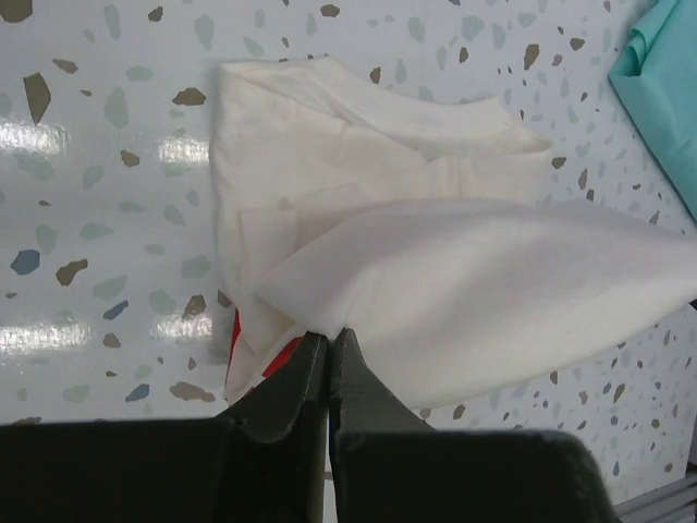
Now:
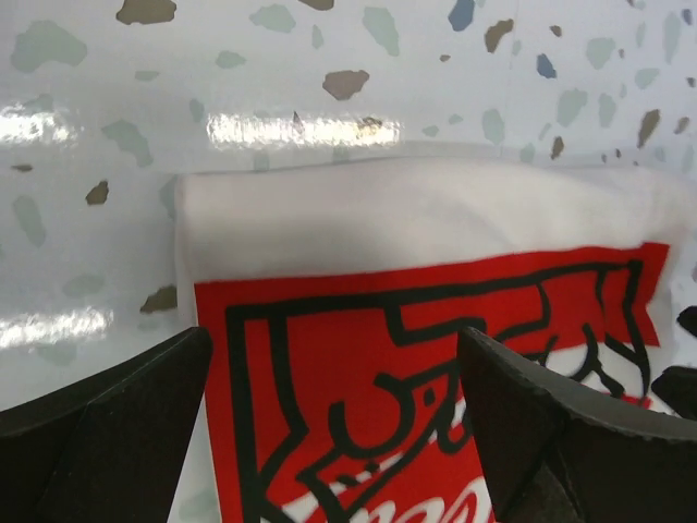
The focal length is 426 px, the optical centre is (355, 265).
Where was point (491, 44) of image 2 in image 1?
out of view
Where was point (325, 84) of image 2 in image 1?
out of view
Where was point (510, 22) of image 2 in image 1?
out of view
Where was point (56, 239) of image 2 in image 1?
[126, 37]
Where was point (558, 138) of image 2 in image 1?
[463, 48]
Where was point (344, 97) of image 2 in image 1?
out of view
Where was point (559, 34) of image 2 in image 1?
out of view
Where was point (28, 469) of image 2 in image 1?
on the gripper
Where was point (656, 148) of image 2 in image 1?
[538, 73]
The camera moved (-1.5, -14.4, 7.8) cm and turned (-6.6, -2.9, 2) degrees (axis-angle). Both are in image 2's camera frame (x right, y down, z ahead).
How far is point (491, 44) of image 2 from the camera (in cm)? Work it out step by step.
Match in image 1: out of view, so can't triangulate
Estimated depth ≈ 20.1 cm
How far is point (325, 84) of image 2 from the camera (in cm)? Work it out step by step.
Match in image 1: out of view, so can't triangulate
Estimated depth ≈ 17.6 cm
